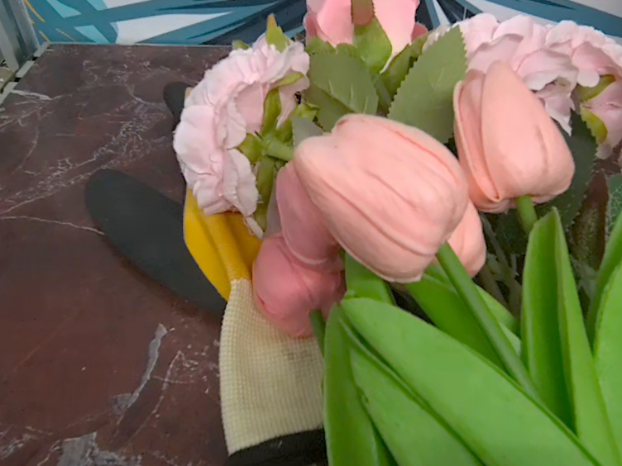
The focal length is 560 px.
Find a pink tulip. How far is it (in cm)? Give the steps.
Location: (515, 156)
Opposite edges: (491, 66), (526, 196)
Size in pixels = sqrt((526 - 491)^2 + (196 - 66)^2) = 135 px
Physical size ≈ 4.0 cm
Distance = focal length * physical size / size in pixels = 560 * 4.0 / 135 = 16.6 cm
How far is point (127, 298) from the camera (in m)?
0.25
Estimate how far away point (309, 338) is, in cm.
21.4
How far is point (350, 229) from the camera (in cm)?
14.2
